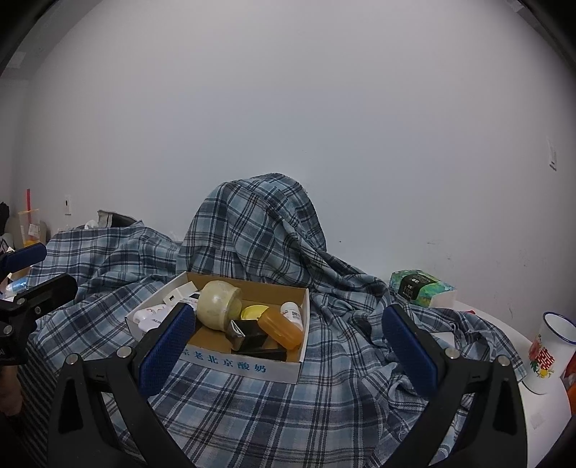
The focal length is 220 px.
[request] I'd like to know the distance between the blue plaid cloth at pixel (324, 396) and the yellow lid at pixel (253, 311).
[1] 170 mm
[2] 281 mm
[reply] 1
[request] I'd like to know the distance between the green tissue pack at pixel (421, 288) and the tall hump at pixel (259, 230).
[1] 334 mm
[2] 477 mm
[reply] 1
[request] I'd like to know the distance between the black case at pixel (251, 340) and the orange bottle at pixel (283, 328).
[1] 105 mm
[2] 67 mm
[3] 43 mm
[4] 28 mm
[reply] 3
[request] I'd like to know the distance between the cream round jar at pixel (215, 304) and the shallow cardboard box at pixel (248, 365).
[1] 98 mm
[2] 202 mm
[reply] 1
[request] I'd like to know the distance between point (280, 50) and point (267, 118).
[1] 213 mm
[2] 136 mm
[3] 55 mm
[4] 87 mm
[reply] 1
